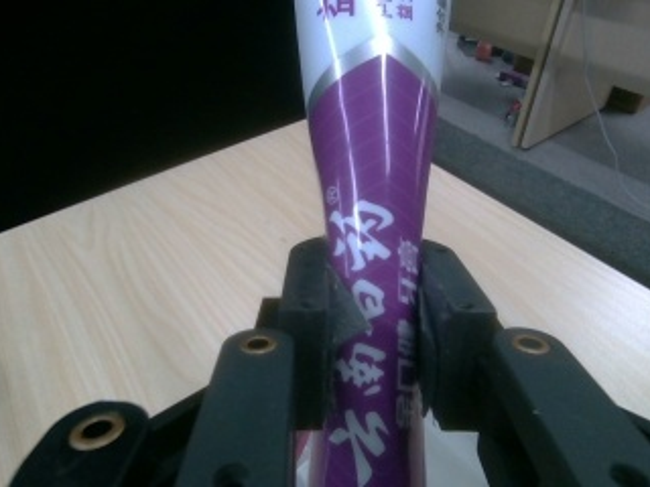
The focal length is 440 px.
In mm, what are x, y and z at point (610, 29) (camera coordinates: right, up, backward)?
(847, 636, -1297)

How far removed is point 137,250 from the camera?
41.8cm

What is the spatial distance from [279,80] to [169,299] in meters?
0.36

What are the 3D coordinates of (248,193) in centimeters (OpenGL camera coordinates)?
(-8.2, 5.4, -47.8)

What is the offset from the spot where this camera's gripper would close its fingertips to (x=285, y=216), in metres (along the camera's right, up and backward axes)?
(-0.049, 0.034, -0.338)

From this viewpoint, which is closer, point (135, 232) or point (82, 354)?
point (82, 354)

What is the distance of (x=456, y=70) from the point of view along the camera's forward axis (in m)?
2.24

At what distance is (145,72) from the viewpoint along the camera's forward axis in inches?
19.90

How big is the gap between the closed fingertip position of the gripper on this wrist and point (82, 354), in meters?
0.31

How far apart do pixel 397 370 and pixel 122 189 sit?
0.48 metres

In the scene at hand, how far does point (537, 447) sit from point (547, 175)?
5.645 feet

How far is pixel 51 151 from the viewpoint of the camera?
496 millimetres

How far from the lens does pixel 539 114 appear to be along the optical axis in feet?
5.25

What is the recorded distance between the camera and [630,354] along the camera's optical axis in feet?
1.06

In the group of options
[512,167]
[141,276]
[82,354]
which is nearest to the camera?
[82,354]

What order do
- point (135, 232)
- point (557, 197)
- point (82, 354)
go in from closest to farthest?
point (82, 354)
point (135, 232)
point (557, 197)

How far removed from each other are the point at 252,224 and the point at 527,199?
1.28 m

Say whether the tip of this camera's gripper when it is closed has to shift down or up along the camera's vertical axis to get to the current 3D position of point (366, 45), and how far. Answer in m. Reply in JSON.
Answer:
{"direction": "up", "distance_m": 0.042}

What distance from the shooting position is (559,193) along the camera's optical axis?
1491 millimetres

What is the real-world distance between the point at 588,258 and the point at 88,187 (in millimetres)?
553

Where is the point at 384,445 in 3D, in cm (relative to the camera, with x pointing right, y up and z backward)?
(1.0, -3.5, -7.7)

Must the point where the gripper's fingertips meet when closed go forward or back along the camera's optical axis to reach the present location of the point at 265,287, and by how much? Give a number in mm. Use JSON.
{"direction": "forward", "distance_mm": 268}

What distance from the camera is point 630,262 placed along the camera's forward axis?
1.26 meters

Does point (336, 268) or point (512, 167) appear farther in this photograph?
point (512, 167)

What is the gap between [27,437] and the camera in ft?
0.95

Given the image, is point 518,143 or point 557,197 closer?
point 557,197

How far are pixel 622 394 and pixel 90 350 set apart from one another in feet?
1.28
